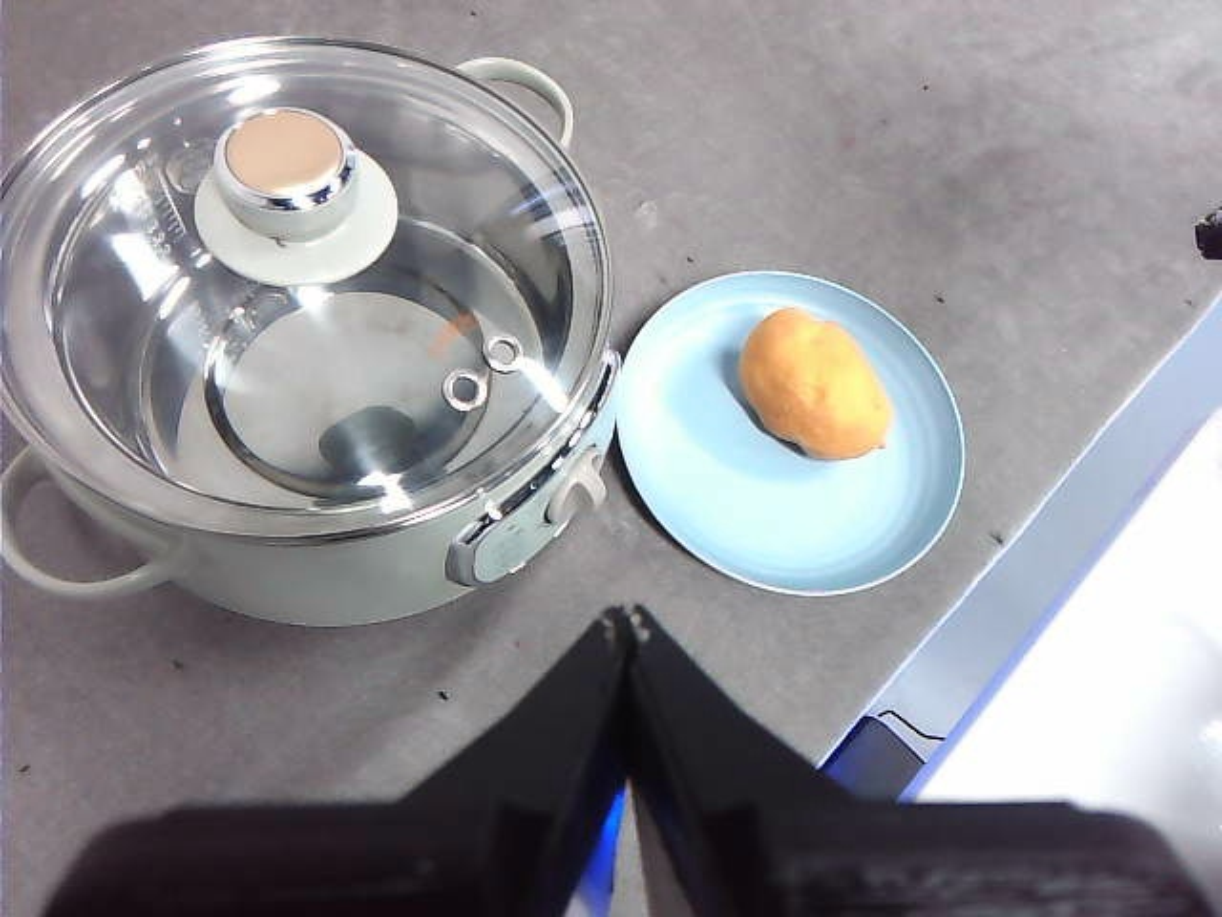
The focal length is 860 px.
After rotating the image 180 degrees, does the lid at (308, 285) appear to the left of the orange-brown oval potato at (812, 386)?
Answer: No.
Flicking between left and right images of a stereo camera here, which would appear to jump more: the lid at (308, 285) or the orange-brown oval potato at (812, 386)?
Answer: The lid.
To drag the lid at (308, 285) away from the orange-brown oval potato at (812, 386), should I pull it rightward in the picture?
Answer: No.
